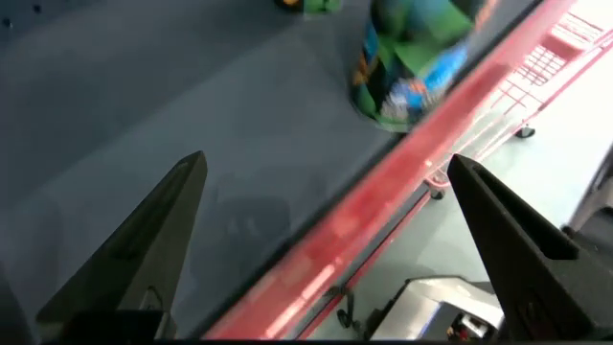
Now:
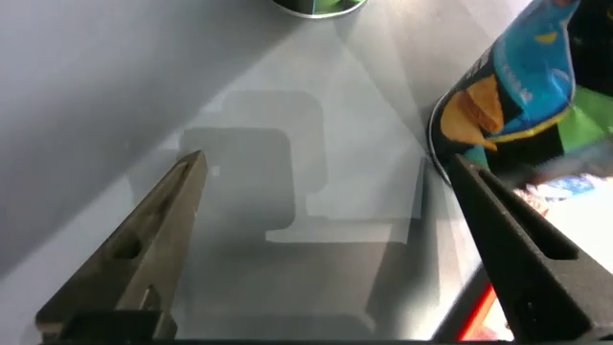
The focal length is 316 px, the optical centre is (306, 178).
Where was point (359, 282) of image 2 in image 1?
[322, 141]
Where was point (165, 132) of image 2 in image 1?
[218, 70]
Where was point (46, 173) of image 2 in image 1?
[151, 87]
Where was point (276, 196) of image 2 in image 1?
[278, 101]
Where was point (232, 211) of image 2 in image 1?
[253, 107]
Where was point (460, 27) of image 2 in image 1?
hidden
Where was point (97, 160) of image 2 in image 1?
[179, 81]
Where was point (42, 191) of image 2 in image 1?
[149, 94]
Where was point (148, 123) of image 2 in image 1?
[209, 65]
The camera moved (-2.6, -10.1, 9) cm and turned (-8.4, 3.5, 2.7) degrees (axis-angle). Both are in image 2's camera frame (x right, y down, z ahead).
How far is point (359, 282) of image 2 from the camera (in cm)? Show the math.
Match in image 1: (322, 141)
Lens distortion: small
Corrected for the turn = (322, 141) rotated by (8.4, -3.5, -2.7) degrees = (300, 93)
Parallax in y = 93 − 282 = -189 px
Pixels from centre = 93 − 178 = -85 px
Depth = (focal length × move down − pixels from centre × move ahead) ÷ parallax = (316 × (-10.1) − (-85) × 9) ÷ (-189) = (-3191.6 − (-765)) ÷ (-189) = -2426.6 ÷ (-189) = 12.8 cm
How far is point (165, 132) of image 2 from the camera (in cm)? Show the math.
Match in image 1: (218, 70)
Lens distortion: small
Corrected for the turn = (218, 70) rotated by (8.4, -3.5, -2.7) degrees = (184, 17)
Parallax in y = 17 − 132 = -115 px
Pixels from centre = 17 − 178 = -161 px
Depth = (focal length × move down − pixels from centre × move ahead) ÷ parallax = (316 × (-10.1) − (-161) × 9) ÷ (-115) = (-3191.6 − (-1449)) ÷ (-115) = -1742.6 ÷ (-115) = 15.2 cm
